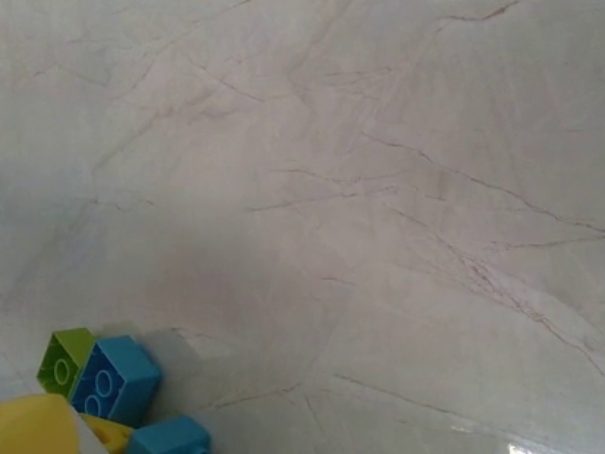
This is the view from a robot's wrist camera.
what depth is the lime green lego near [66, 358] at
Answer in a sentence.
In this image, the depth of the lime green lego near [66, 358] is roughly 31.7 centimetres.
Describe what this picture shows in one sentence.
A few colourful plastic toy bricks lie at the lower left of a pale, marble-like surface with dark veins, next to a rounded yellow object cut off by the edge of the view.
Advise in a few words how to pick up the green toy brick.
Grip it firmly by opposite sides.
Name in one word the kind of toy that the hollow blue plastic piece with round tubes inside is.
Brick
